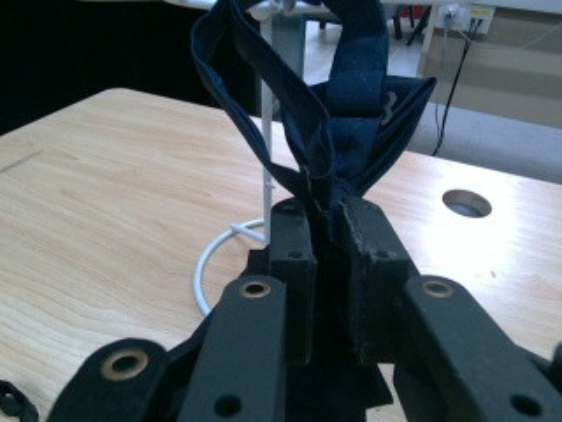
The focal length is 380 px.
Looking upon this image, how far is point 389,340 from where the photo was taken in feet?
0.262

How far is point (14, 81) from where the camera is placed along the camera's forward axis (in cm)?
110.3

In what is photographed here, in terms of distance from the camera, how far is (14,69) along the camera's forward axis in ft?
3.591

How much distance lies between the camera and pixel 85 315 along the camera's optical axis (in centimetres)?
27.9

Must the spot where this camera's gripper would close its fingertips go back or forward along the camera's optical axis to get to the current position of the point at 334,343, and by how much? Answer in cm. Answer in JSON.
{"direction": "back", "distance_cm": 2.2}

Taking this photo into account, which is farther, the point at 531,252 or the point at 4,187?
the point at 4,187

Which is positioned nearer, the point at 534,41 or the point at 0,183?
the point at 0,183

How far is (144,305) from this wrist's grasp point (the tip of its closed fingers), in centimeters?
21.7

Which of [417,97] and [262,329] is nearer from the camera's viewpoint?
[262,329]

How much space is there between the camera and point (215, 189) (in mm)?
404

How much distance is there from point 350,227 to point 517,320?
10.27 inches

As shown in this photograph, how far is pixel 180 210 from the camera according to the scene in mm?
374

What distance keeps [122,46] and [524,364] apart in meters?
1.581

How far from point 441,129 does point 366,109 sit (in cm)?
148.8

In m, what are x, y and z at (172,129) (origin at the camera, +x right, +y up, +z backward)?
(-0.142, 0.108, -0.507)

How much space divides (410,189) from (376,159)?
30.7cm

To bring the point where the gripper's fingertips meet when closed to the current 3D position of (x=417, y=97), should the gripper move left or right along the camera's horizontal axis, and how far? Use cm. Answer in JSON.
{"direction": "right", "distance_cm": 3.3}

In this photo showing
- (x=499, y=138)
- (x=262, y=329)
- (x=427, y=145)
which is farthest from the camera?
(x=499, y=138)

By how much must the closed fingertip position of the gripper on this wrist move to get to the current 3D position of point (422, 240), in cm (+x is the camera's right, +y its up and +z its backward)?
(11.8, -2.0, -23.6)

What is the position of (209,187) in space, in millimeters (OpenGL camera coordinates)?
(-74, 25, -406)

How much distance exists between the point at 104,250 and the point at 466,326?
325 millimetres

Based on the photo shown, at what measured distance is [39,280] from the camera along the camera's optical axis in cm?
30.3

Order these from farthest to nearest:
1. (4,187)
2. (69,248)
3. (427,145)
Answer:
1. (427,145)
2. (4,187)
3. (69,248)

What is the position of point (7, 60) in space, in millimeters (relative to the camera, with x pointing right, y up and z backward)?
(-755, 416, -1072)

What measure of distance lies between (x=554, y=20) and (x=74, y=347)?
1468 millimetres

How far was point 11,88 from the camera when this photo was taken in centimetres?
109.7

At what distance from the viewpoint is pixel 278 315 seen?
0.064 metres
